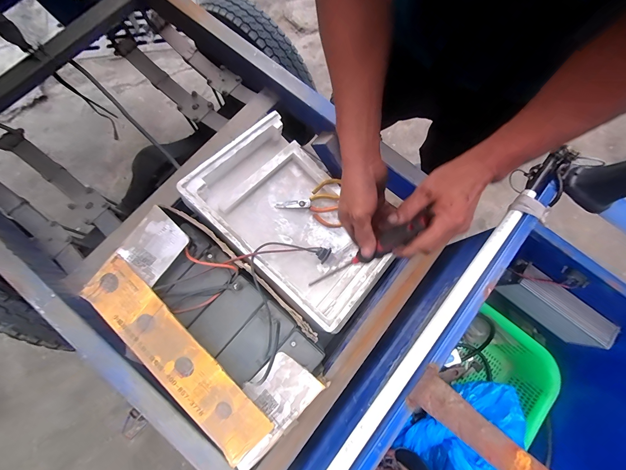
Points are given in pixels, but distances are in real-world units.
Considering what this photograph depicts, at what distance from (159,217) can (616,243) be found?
158.9 cm

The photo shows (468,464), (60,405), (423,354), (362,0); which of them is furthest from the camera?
(60,405)

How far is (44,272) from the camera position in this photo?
53.0 cm

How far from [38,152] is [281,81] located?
704mm

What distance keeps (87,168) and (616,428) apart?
1.73 meters

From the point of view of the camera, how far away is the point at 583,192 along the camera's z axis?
429 millimetres

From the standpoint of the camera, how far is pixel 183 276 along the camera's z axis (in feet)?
1.76

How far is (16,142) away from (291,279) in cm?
82.6

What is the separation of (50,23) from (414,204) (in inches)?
92.45

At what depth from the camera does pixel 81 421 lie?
3.023 feet

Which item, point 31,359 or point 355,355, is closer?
point 355,355

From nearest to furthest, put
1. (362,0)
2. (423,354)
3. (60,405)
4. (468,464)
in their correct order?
(362,0) < (423,354) < (468,464) < (60,405)

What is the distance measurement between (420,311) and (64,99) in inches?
73.44

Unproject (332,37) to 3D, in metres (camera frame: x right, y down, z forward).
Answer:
(0.021, -0.220, 0.312)

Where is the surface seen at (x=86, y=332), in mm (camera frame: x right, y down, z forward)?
(-395, 170, 489)

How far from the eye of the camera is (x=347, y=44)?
1.028 feet

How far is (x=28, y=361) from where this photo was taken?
1020mm

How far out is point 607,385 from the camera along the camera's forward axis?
0.50 meters

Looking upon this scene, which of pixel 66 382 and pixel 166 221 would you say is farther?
pixel 66 382

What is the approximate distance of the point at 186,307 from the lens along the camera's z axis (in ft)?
1.70

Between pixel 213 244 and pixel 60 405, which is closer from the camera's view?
pixel 213 244

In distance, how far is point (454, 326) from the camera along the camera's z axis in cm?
39.5

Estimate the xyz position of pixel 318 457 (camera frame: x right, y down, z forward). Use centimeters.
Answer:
(0.9, 36.0, 45.3)
